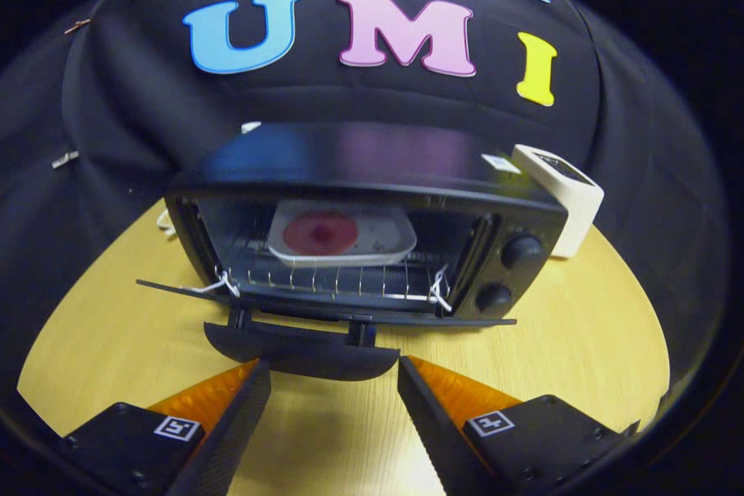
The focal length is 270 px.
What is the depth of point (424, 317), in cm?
23.8
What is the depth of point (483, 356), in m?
0.245
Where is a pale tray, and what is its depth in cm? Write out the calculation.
Location: (391, 233)
Edges: (267, 234), (415, 234)
Size in the image = 415 - 267 = 148 px
Real size ≈ 15.7 cm
Depth = focal length · real size / size in the image = 270 · 15.7 / 148 = 28.6 cm
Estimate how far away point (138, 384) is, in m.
0.210
